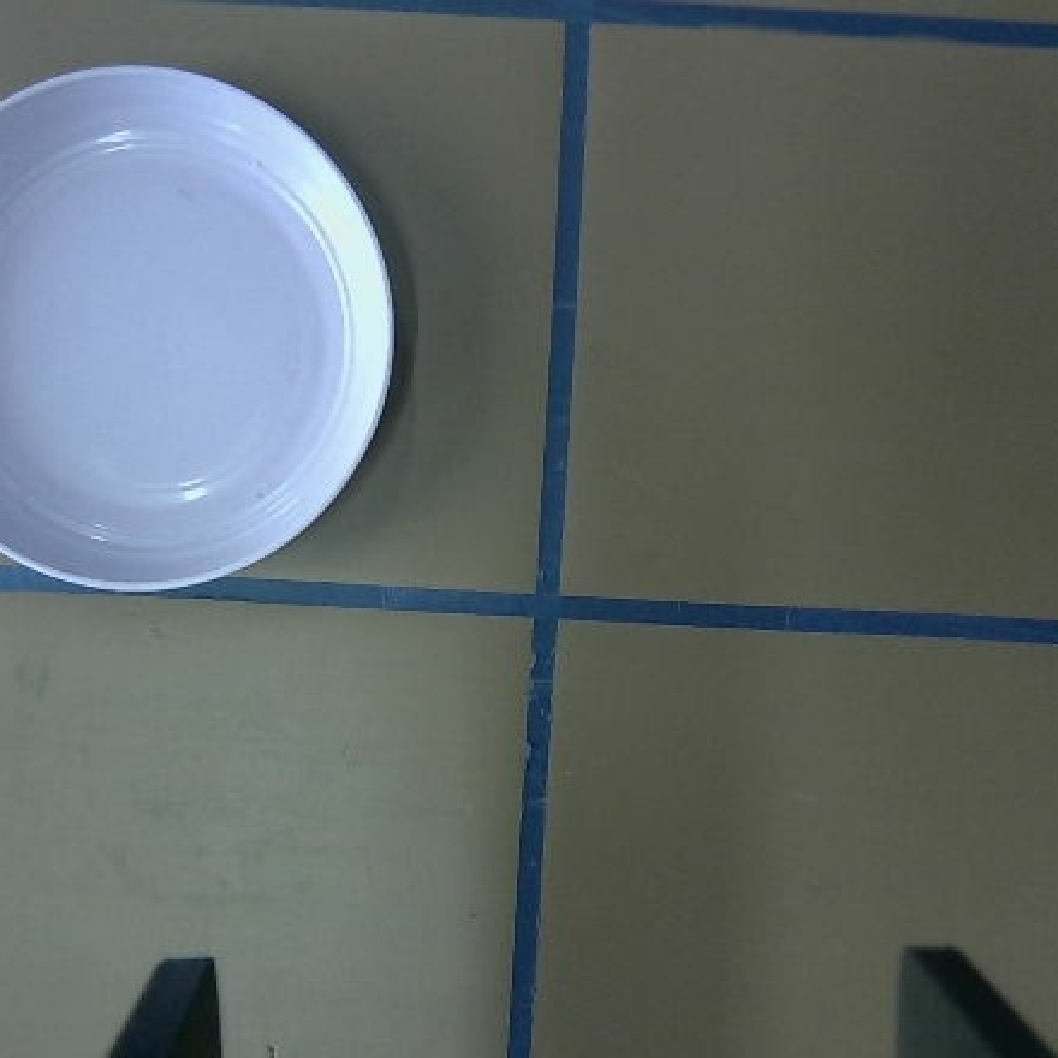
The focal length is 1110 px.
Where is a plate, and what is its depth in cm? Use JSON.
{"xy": [133, 301], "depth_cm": 44.6}
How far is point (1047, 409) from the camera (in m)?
0.448
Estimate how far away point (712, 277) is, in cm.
44.7
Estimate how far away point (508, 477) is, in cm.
45.1
